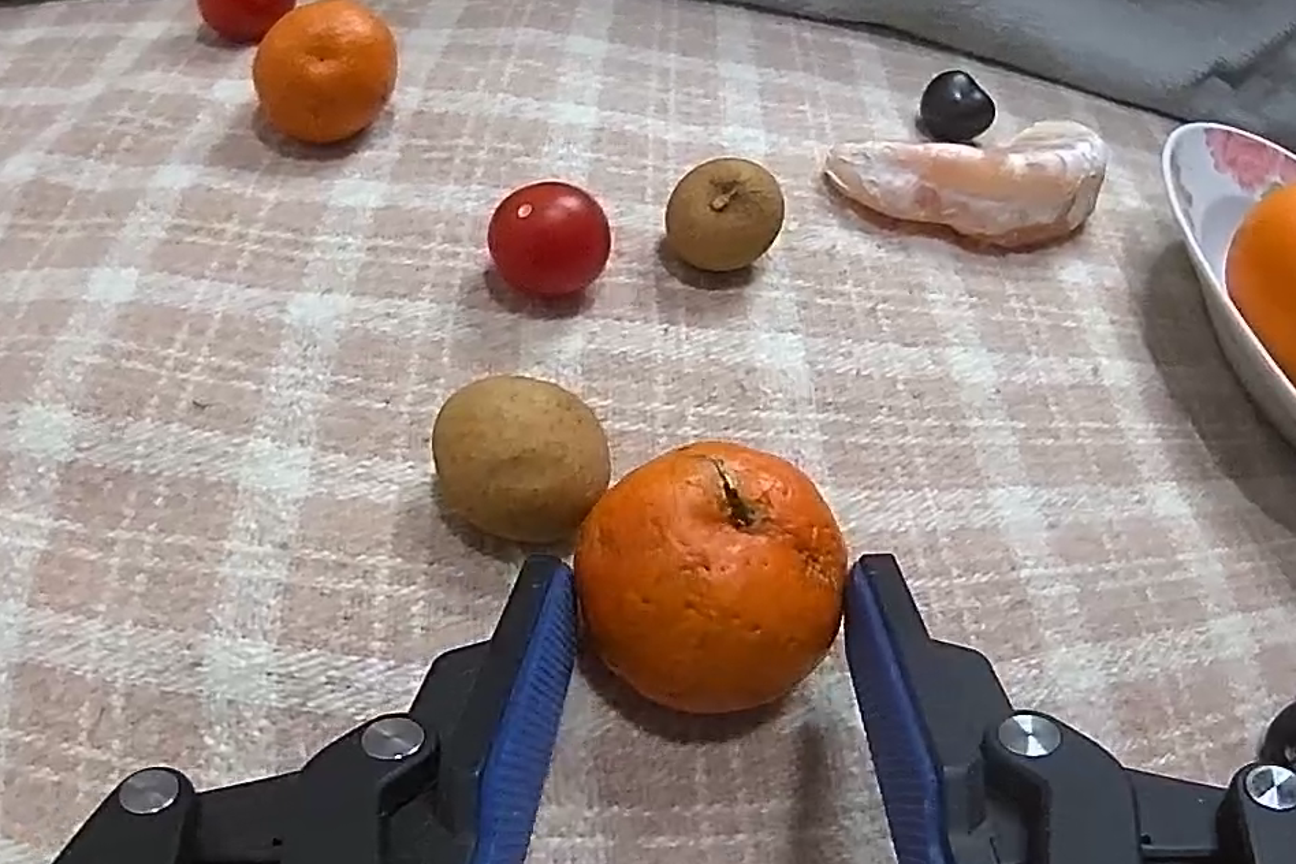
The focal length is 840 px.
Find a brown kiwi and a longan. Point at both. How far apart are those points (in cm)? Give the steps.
Brown kiwi: at (521, 458), depth ≈ 12.5 cm
Longan: at (723, 215), depth ≈ 17.8 cm
Gap in the image plane ≈ 5.6 cm
Depth gap = 17.8 − 12.5 = 5.3 cm
Straight-line distance = √(gap in the image plane² + depth gap²) = √(5.6² + 5.3²) = 7.7 cm
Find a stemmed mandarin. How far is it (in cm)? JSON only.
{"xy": [712, 574], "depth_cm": 10.6}
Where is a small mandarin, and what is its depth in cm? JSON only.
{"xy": [324, 69], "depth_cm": 17.4}
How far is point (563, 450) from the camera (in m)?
0.128
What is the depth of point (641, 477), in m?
0.117
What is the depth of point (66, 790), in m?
0.086
